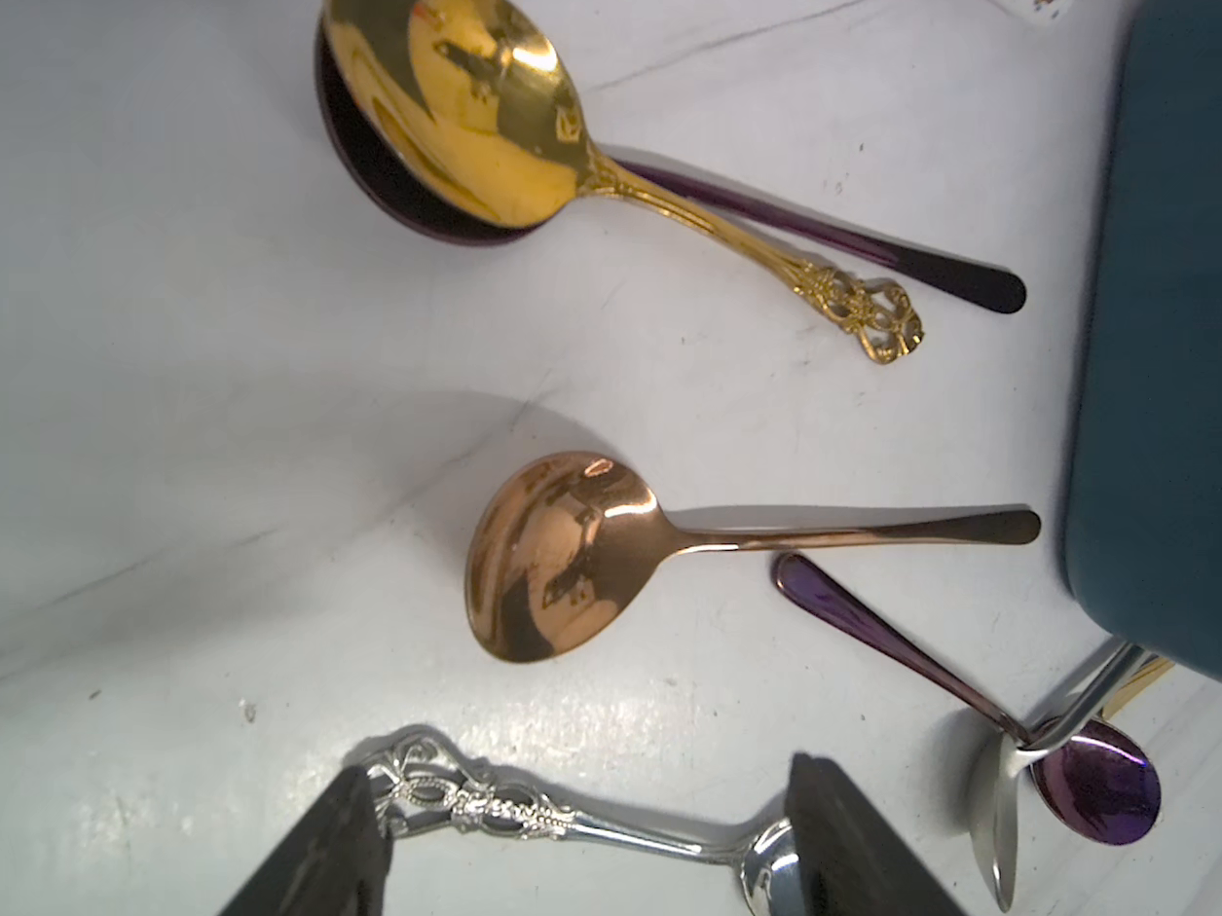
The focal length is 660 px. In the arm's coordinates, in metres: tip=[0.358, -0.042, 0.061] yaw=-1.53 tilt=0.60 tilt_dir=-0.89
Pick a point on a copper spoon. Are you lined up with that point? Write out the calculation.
Copper spoon: at (564, 552)
Going straight down, the gripper lands at: (461, 649)
Error right in the picture ≈ 0.018 m
Error up in the picture ≈ 0.020 m
Picture right, in the arm's axes = (cos(yaw), sin(yaw)) = (cos(-1.53), sin(-1.53)) = (0.041, -0.999)
Picture up, in the arm's axes = (-sin(yaw), cos(yaw)) = (0.999, 0.041)
Move = error right · picture right + error up · picture up = 0.018 · (0.041, -0.999) + 0.020 · (0.999, 0.041) = (0.021, -0.017) m
Target = tip + move = (0.358, -0.042) + (0.021, -0.017) = (0.379, -0.059) m
Length of the move = √(0.021² + (-0.017)²) = 0.027 m
Lined up (within 0.02 m)? 0.027 ≥ 0.02, so no
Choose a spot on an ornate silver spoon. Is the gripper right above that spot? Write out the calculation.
Ornate silver spoon: at (512, 814)
Going straight down, the gripper lands at: (461, 649)
Error right in the picture ≈ 0.010 m
Error up in the picture ≈ -0.038 m
Picture right, in the arm's axes = (cos(yaw), sin(yaw)) = (cos(-1.53), sin(-1.53)) = (0.041, -0.999)
Picture up, in the arm's axes = (-sin(yaw), cos(yaw)) = (0.999, 0.041)
Move = error right · picture right + error up · picture up = 0.010 · (0.041, -0.999) + (-0.038) · (0.999, 0.041) = (-0.038, -0.012) m
Target = tip + move = (0.358, -0.042) + (-0.038, -0.012) = (0.320, -0.054) m
Length of the move = √((-0.038)² + (-0.012)²) = 0.040 m
Lined up (within 0.02 m)? 0.040 ≥ 0.02, so no
